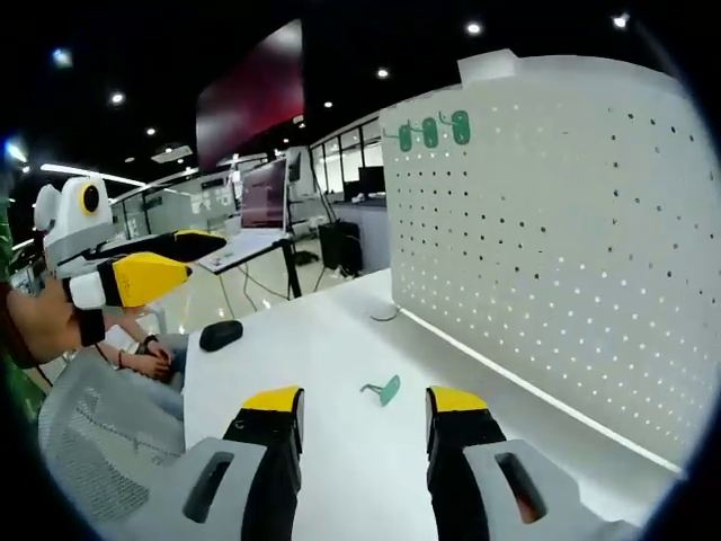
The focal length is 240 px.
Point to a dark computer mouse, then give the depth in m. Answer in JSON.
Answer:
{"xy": [221, 334], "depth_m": 0.388}

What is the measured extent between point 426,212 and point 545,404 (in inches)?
12.46

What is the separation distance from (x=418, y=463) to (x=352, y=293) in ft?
1.336

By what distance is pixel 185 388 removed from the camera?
0.277 metres

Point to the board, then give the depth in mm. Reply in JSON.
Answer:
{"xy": [563, 237], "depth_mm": 168}

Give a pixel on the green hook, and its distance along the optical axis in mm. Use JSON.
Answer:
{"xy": [386, 390], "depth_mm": 264}

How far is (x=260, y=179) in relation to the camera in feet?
2.344

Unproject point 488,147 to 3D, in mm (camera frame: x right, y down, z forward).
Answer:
(137, -146, 207)

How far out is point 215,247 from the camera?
166 millimetres

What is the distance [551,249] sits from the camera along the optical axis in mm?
184

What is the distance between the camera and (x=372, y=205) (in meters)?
2.335

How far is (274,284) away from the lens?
277.9cm

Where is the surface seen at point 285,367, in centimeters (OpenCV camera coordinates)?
(-12.2, 13.7, 33.6)

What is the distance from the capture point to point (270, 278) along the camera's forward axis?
296.3 centimetres

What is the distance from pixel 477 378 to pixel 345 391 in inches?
7.07

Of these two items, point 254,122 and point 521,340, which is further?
point 254,122

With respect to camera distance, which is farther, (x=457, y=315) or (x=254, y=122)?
(x=254, y=122)

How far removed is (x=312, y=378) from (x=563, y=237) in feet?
1.166

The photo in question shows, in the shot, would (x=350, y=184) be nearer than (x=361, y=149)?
Yes

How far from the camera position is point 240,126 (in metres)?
0.527
